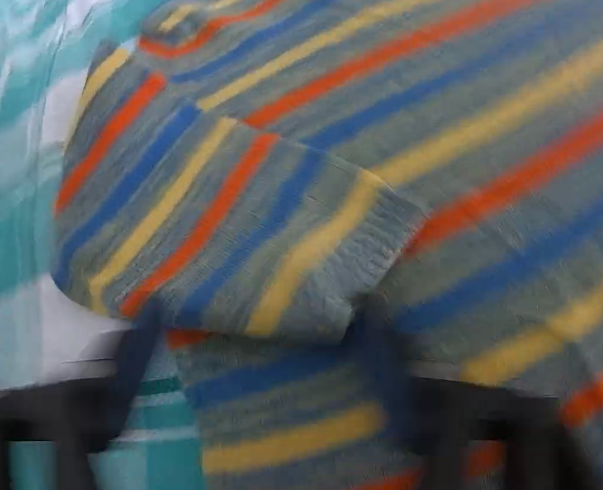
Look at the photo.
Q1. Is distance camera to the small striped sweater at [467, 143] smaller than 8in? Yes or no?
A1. yes

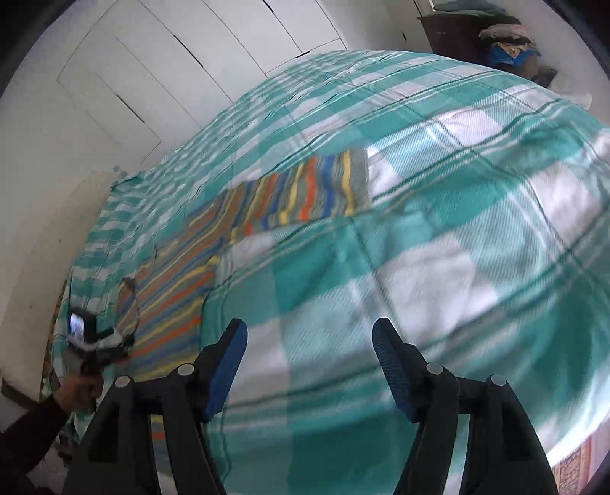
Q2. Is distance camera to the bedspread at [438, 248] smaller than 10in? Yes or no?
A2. yes

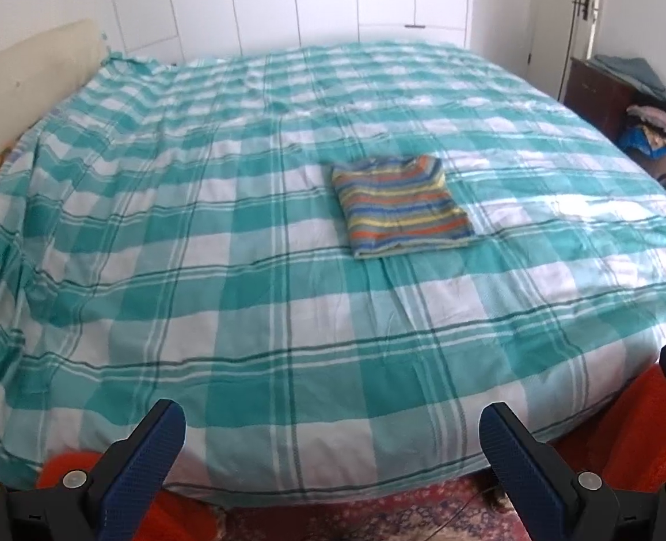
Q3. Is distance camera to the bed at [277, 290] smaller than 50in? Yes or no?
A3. yes

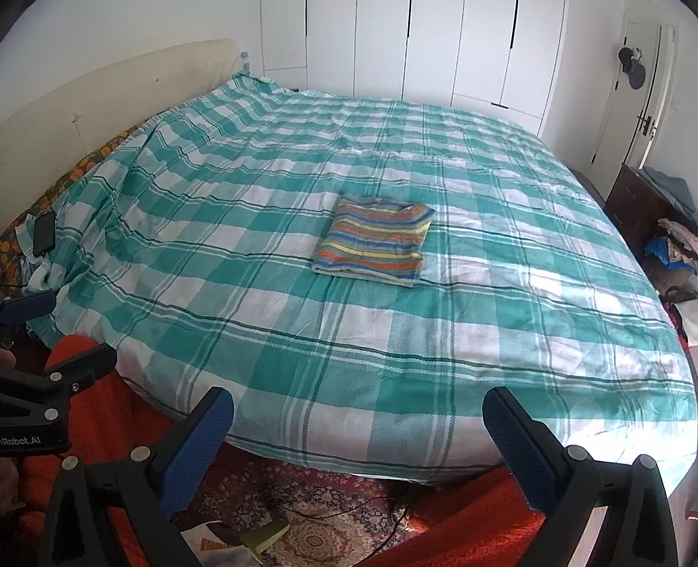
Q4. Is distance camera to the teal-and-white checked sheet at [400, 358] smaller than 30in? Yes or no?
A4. yes

